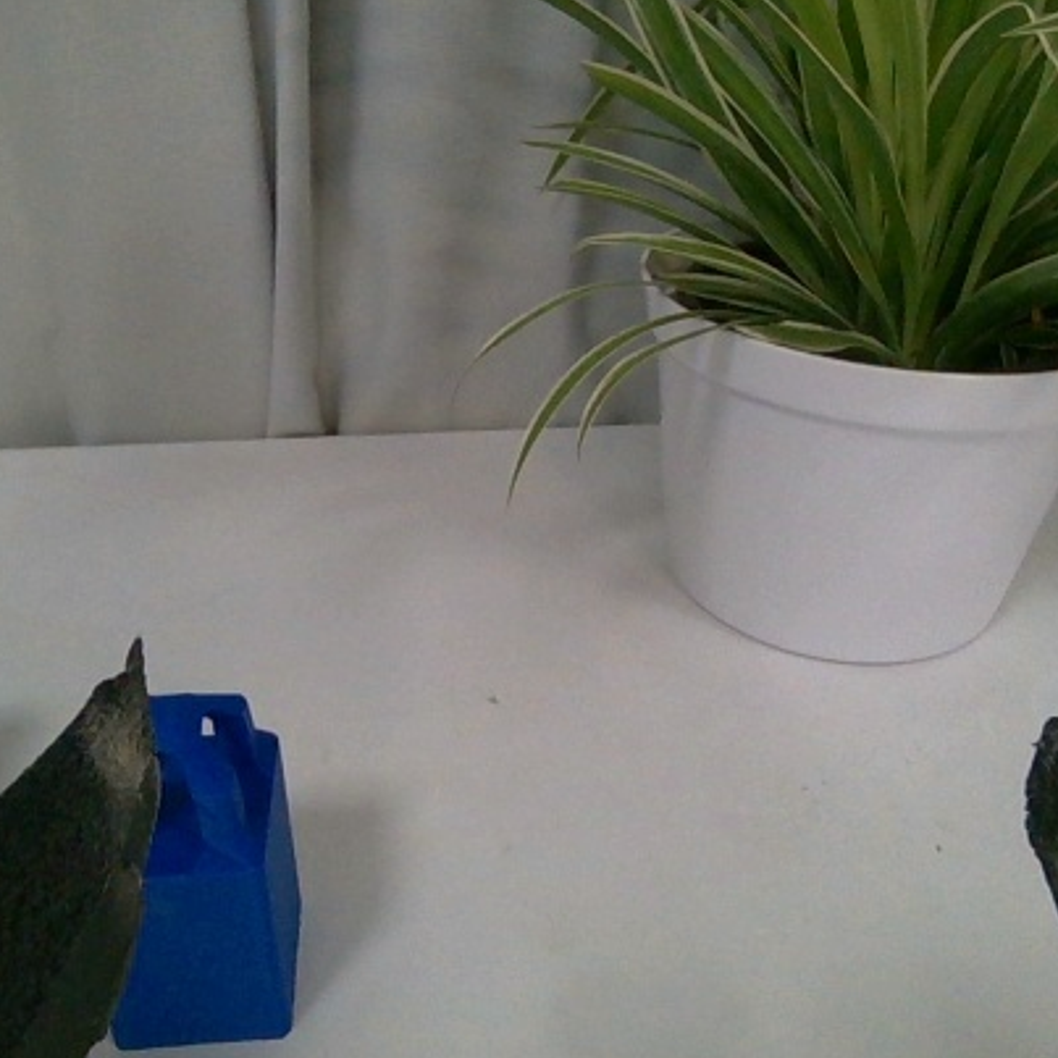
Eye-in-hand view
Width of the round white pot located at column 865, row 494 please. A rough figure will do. Approximately 14 cm.
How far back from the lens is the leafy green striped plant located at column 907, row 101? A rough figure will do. 32 cm, roughly.
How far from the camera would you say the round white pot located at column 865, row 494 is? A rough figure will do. I'd say 36 cm.
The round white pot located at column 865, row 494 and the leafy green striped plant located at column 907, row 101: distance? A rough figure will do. My estimate is 13 cm.
